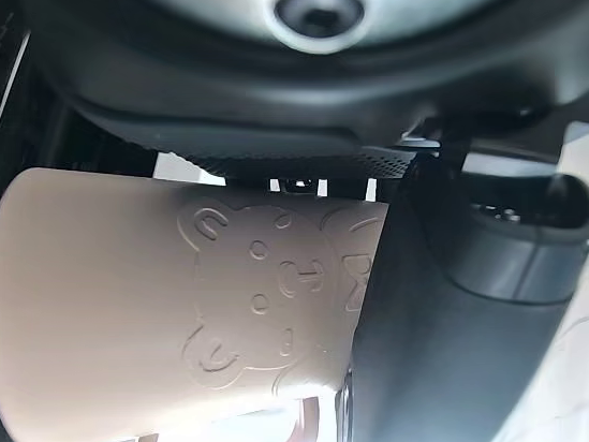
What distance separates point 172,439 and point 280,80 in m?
0.111

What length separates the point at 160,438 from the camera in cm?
10.0

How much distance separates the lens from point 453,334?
0.222 ft

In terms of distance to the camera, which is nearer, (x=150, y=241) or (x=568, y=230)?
(x=568, y=230)

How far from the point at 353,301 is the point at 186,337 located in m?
0.051

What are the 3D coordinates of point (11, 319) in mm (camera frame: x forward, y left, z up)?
(82, 66, -23)

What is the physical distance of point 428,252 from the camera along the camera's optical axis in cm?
6.8

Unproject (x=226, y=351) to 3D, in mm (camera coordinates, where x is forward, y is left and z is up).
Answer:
(94, 19, -38)

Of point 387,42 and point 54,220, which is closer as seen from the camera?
point 387,42

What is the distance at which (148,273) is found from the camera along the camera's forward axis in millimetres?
95

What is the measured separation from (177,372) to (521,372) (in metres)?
0.090

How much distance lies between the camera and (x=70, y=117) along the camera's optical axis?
371 millimetres

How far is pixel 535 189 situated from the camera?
0.195 feet

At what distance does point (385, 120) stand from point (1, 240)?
3.73 inches

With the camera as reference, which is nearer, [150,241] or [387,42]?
[387,42]

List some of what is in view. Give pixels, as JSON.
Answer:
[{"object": "mug", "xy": [165, 306]}]

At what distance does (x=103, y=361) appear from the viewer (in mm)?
88

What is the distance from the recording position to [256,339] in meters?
0.096
